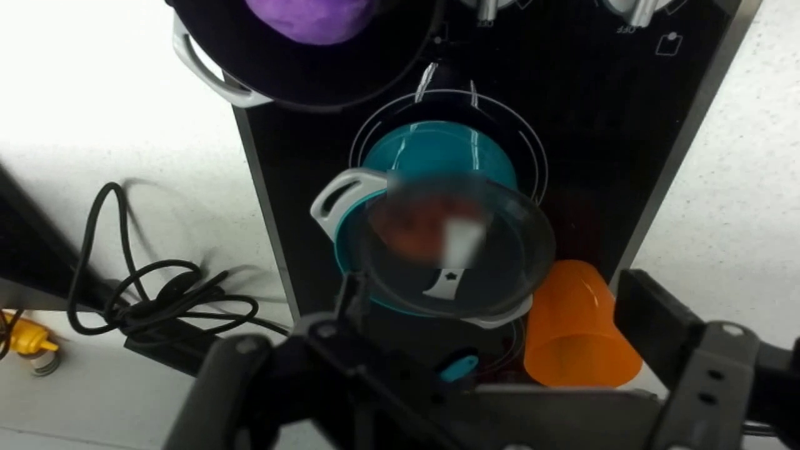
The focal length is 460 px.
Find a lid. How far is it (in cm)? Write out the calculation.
Pixel: (451, 241)
Edges: (351, 258), (552, 235)
Apparent span = sqrt((552 - 351)^2 + (258 - 235)^2) = 202 px
Physical span: about 11.8 cm
Depth = focal length * physical span / apparent span = 460 * 11.8 / 202 = 26.9 cm
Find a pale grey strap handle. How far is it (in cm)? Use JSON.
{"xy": [242, 97], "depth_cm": 22.4}
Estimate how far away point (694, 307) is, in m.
0.393
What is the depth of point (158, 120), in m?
0.341
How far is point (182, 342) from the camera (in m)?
0.524
